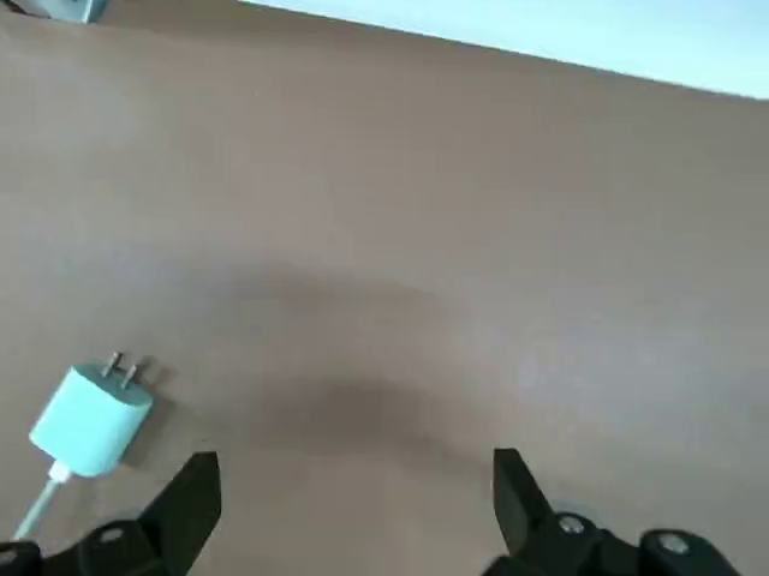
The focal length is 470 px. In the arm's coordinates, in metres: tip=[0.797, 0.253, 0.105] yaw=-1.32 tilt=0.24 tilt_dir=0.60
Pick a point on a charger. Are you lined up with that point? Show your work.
Charger: at (90, 418)
Where the gripper would land: (385, 410)
Gap right in the image ≈ -0.151 m
Gap up in the image ≈ -0.002 m
Image right, in the arm's axes = (cos(yaw), sin(yaw)) = (cos(-1.32), sin(-1.32)) = (0.248, -0.969)
Image up, in the arm's axes = (-sin(yaw), cos(yaw)) = (0.969, 0.248)
Move = gap right × image right + gap up × image up = -0.151 × (0.248, -0.969) + (-0.002) × (0.969, 0.248) = (-0.039, 0.146) m
Goal = tip + move = (0.797, 0.253) + (-0.039, 0.146) = (0.758, 0.399) m
Length of the move = √((-0.039)² + 0.146²) = 0.151 m
Lined up (within 0.02 m)? 0.151 ≥ 0.02, so no
